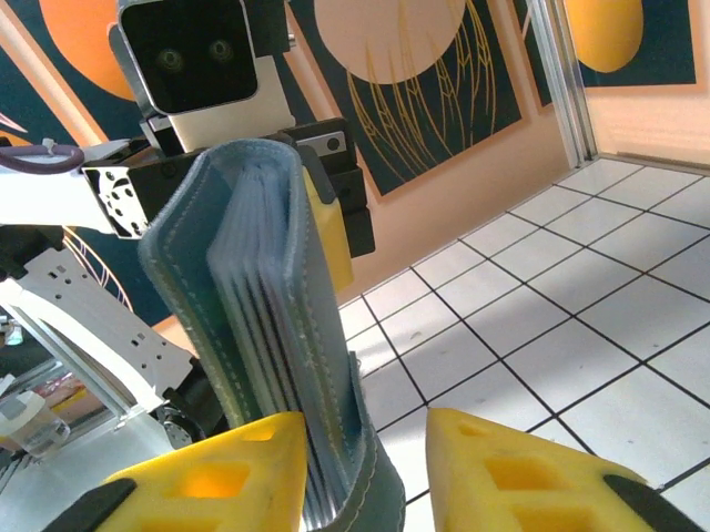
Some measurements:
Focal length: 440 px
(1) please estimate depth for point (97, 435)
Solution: 32.1 inches
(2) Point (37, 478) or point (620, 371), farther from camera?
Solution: point (37, 478)
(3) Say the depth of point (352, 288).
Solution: 32.2 inches
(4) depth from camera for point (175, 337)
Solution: 31.8 inches
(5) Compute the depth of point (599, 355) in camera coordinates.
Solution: 17.7 inches
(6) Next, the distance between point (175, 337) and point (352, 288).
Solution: 13.3 inches
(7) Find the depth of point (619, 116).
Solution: 29.6 inches
